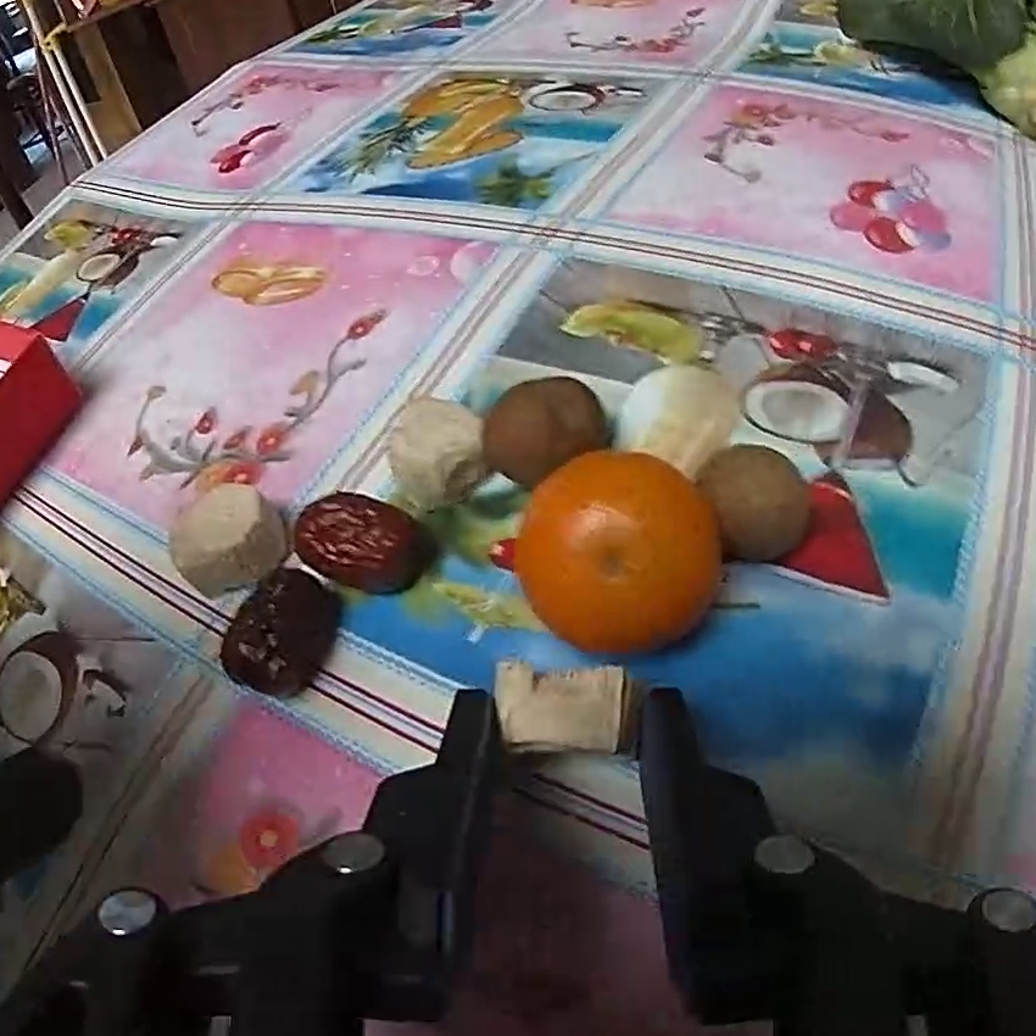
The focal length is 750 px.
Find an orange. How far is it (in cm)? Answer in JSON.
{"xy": [614, 540], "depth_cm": 11.7}
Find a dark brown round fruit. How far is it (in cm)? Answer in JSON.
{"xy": [540, 424], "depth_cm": 14.6}
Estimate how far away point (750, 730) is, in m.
0.123
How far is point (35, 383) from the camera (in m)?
0.185
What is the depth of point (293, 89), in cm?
33.9
